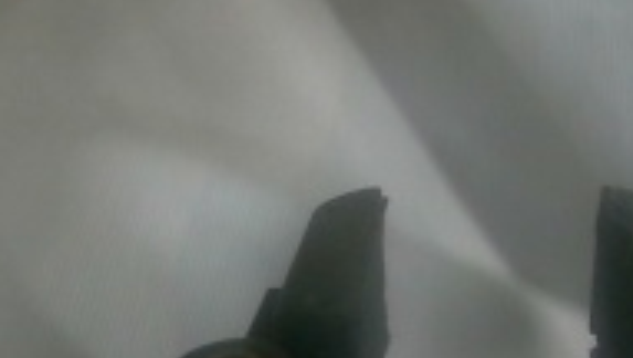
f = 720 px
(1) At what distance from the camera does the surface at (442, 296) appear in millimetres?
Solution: 144 mm
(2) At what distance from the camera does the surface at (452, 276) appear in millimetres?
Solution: 146 mm
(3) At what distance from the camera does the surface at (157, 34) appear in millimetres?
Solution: 171 mm
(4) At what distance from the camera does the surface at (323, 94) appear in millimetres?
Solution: 164 mm
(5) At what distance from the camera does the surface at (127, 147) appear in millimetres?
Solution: 161 mm
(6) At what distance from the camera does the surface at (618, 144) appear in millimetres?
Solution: 151 mm
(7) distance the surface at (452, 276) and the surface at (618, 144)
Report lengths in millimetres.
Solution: 47 mm
